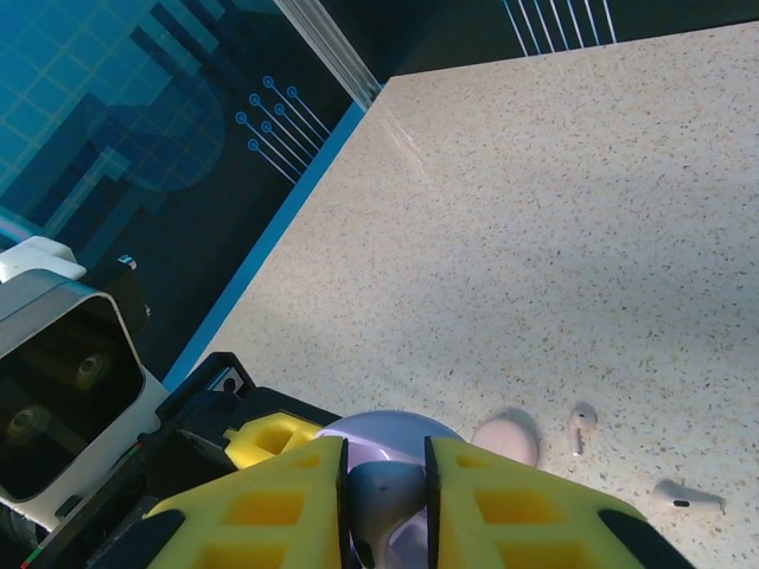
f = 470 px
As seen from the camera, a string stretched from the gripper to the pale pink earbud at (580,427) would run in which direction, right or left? right
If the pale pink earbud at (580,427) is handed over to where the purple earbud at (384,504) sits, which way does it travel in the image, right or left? left
